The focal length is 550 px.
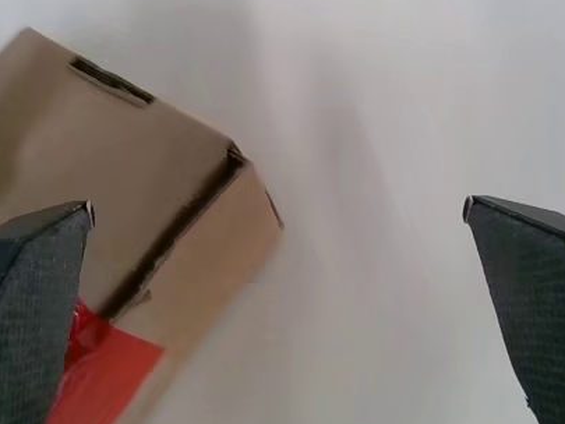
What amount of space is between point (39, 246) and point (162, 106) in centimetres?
7.0

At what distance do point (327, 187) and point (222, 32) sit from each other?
82 mm

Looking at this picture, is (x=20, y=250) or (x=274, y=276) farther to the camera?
(x=274, y=276)

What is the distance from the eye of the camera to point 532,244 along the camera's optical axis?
83 millimetres

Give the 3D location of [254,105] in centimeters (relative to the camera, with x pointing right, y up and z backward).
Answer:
(-1.0, 3.9, -19.9)

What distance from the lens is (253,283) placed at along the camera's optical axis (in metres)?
0.17

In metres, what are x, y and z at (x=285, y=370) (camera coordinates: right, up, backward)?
(0.001, -0.044, -0.158)

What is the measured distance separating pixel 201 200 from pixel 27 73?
6.7 centimetres

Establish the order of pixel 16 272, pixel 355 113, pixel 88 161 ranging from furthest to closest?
pixel 355 113 → pixel 88 161 → pixel 16 272

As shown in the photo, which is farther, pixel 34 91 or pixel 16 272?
pixel 34 91

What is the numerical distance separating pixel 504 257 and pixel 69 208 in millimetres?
74

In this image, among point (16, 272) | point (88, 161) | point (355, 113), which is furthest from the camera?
point (355, 113)

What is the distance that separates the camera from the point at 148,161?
0.13 meters

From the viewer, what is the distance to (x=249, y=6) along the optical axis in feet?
0.71

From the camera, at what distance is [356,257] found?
16.8 cm

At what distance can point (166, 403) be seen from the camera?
6.32 inches

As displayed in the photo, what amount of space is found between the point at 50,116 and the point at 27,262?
0.270 feet

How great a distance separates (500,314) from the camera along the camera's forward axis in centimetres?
9.5

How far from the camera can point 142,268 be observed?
12.4cm

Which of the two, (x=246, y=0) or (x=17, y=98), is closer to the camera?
(x=17, y=98)

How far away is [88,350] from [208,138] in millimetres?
55

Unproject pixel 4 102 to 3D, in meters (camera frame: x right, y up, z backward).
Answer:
(-0.077, 0.030, -0.147)

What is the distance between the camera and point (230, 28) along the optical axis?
0.706ft
